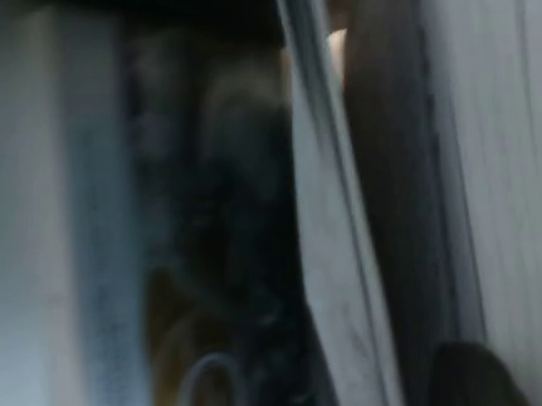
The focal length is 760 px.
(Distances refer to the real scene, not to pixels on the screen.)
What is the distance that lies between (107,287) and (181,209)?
0.153 ft

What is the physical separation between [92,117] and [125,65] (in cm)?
2.6

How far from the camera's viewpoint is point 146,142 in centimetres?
27.6

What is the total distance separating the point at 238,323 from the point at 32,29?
5.57 inches

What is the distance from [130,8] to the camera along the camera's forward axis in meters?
0.28

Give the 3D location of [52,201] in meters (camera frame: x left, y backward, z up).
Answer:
(0.070, -0.240, 0.000)

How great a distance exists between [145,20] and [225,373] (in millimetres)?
141

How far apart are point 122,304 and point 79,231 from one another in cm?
3.1

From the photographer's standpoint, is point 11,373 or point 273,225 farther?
point 273,225

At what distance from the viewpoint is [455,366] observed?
103mm

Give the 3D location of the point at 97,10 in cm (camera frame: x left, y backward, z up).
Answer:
(6.0, -26.2, 6.7)

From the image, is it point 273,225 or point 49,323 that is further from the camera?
point 273,225

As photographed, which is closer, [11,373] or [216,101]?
[11,373]

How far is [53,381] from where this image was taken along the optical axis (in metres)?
0.24

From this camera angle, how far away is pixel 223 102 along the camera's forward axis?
31.4cm

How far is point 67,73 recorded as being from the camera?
0.25 m

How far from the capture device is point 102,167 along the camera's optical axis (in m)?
0.26

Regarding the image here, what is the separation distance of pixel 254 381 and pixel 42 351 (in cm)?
10.9

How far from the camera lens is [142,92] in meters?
0.28

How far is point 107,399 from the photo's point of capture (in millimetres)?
252

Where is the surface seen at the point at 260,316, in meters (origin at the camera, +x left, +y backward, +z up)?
(0.004, -0.323, -0.048)
